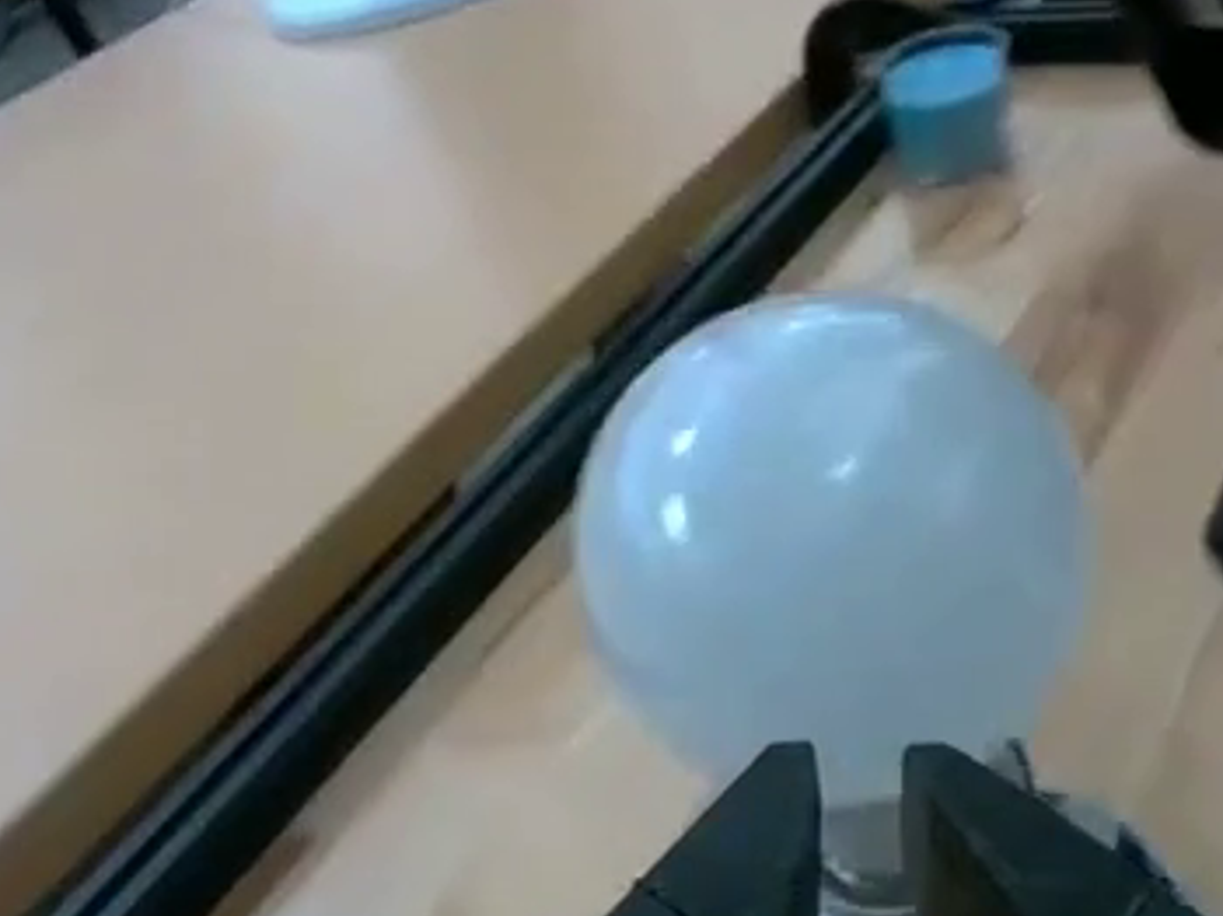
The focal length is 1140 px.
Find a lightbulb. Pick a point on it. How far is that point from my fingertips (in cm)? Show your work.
Where the fingertips would meet: pixel (862, 792), depth ~ 11.0 cm
Lightbulb: pixel (829, 484), depth ~ 11.6 cm
Ahead = object depth - fingertip depth = 11.6 - 11.0 = 0.6 cm
Right of the fingertips ~ -0.3 cm
Down from the fingertips ~ -3.0 cm
Total distance = sqrt(ahead**2 + right**2 + down**2) = sqrt(0.6**2 + (-0.3)**2 + (-3.0)**2) = 3.1 cm
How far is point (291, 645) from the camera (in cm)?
36.7
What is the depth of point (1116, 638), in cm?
27.6
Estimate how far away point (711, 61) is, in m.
0.592
